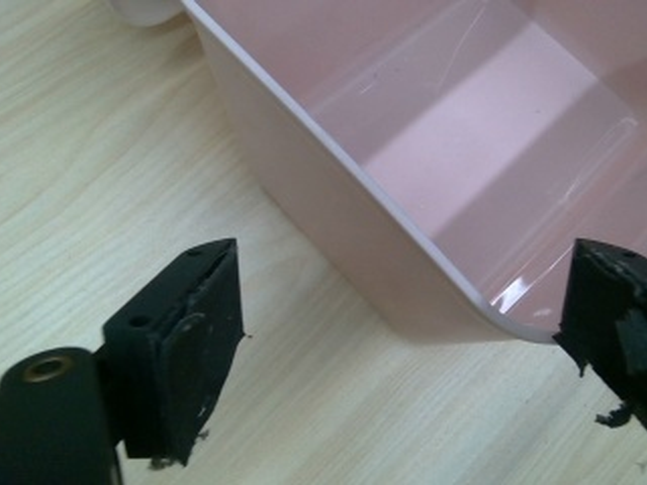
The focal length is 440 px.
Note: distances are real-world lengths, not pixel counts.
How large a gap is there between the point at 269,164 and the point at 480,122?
0.461ft

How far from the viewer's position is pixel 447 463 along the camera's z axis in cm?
20.5

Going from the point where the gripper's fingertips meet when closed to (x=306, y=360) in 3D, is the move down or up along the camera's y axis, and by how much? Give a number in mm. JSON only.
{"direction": "down", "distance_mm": 51}

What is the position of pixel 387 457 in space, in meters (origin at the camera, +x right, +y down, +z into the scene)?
(0.031, 0.103, 0.206)

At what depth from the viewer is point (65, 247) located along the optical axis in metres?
0.232

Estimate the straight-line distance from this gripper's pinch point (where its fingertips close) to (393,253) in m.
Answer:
0.015

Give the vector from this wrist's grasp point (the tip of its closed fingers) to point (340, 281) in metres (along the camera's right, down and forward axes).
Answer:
(-0.011, 0.013, 0.116)

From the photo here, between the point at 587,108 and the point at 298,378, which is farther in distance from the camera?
the point at 587,108

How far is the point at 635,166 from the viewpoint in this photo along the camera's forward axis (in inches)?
9.82

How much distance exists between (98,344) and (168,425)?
0.572 feet

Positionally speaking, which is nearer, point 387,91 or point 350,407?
point 350,407

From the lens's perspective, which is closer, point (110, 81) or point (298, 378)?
point (298, 378)

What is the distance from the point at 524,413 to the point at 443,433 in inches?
1.70

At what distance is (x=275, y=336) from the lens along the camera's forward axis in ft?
0.725

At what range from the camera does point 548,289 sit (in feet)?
0.750

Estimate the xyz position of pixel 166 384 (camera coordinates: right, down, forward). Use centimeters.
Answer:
(-2.3, 2.1, 6.7)

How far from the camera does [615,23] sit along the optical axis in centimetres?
23.9

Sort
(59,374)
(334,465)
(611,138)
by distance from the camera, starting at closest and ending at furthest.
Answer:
1. (59,374)
2. (334,465)
3. (611,138)

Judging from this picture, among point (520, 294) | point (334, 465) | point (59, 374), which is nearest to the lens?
point (59, 374)

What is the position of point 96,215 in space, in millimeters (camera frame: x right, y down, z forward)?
(-116, -14, 237)

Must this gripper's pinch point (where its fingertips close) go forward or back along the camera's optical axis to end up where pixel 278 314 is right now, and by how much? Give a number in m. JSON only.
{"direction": "forward", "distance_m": 0.112}

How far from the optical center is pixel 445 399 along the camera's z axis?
8.40 inches

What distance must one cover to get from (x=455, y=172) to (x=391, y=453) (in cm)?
15.3

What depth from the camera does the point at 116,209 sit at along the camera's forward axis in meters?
0.238

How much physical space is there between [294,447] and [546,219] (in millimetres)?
182

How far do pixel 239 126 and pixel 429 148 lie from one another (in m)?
0.117

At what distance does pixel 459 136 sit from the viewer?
25.2cm
